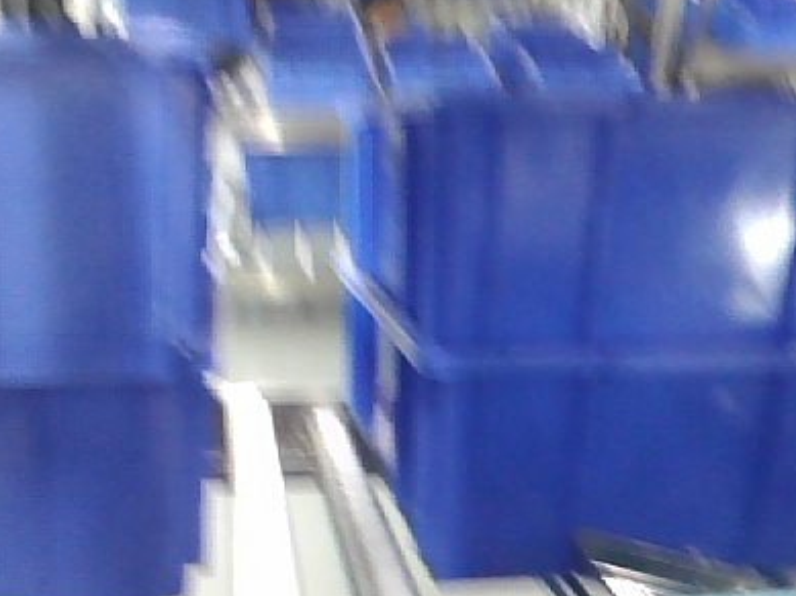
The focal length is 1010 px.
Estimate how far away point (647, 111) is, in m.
0.617
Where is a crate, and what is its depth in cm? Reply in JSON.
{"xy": [637, 338], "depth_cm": 67.2}
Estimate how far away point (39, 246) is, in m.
0.517
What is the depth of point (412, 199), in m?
0.702
